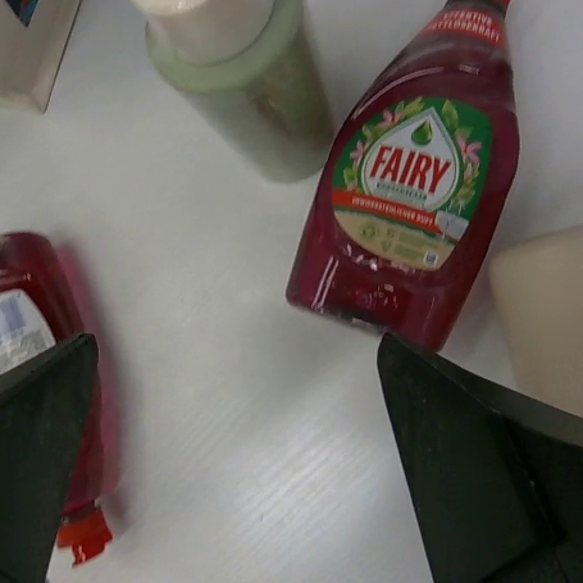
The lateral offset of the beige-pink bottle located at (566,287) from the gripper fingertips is 14 cm right.
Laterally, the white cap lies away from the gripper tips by 1 cm left.
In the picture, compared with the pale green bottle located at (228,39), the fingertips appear lower.
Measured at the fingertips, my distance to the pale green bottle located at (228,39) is 11 cm.
